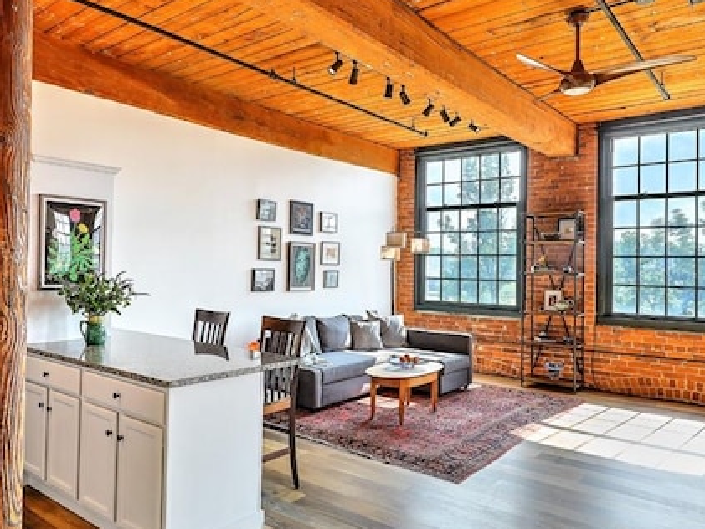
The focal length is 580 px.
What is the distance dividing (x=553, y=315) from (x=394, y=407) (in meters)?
2.83

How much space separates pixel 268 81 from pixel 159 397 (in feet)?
12.3

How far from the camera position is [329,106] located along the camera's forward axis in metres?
6.39

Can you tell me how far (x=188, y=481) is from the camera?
2.70 metres

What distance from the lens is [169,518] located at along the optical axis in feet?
8.56

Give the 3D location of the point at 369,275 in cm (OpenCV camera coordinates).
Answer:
(21, 15, 821)

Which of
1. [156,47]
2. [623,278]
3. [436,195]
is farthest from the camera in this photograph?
[436,195]

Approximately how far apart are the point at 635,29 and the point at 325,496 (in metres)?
3.94

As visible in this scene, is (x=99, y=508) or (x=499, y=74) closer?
(x=99, y=508)

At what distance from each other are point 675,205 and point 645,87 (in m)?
1.62

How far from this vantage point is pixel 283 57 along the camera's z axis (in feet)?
15.9

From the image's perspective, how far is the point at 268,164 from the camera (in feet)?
21.3

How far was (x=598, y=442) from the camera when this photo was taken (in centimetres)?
502

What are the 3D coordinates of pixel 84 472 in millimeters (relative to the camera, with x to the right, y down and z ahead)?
(-1451, 1131, 2986)

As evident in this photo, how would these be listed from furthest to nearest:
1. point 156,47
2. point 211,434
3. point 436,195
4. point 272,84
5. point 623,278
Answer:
point 436,195, point 623,278, point 272,84, point 156,47, point 211,434

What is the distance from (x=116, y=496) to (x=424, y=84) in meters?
3.49

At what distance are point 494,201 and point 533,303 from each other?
1.45 metres

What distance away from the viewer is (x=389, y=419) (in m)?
5.30

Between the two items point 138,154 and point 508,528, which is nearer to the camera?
point 508,528

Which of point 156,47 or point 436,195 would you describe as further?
point 436,195

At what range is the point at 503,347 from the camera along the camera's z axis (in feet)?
25.7

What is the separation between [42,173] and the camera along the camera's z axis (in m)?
3.75

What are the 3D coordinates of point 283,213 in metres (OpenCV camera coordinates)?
(-0.82, -0.60, 6.72)
